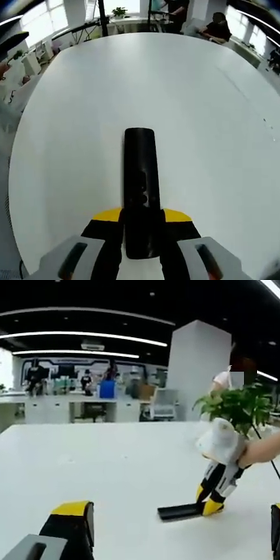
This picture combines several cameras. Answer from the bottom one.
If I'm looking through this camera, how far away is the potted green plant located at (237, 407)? 667 millimeters or so.
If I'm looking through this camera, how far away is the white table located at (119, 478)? 484 millimeters or so.
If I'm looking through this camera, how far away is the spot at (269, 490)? 372 millimeters or so.
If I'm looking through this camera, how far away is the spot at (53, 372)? 4358 millimeters or so.
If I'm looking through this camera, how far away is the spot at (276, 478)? 429 millimeters or so.
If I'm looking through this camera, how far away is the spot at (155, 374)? 4672 millimeters or so.
